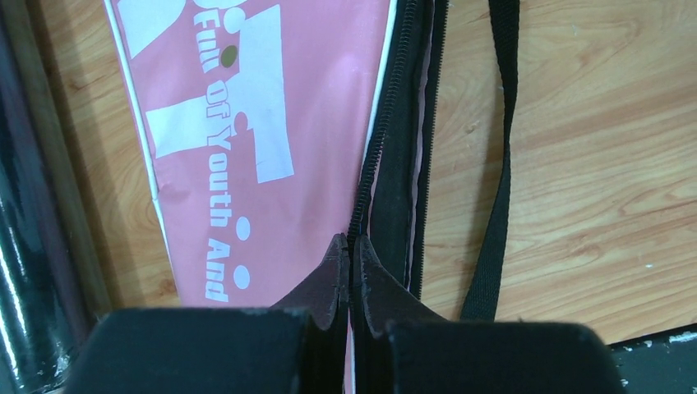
Judging by depth only, is the surface at (316, 250) nearer to the viewer than the surface at (99, 243)?
Options: No | Yes
Yes
what depth is the surface at (249, 107) at
Options: 21 mm | 44 mm | 203 mm | 95 mm
203 mm
how far between the surface at (328, 30) and the surface at (556, 223)
Options: 83 mm | 163 mm
163 mm
What is the distance between the surface at (319, 67) and the surface at (249, 107), measured point to point?
Options: 49 mm | 112 mm | 32 mm | 74 mm
49 mm
Range to the surface at (319, 67)?
Options: 184 mm | 84 mm | 399 mm
184 mm
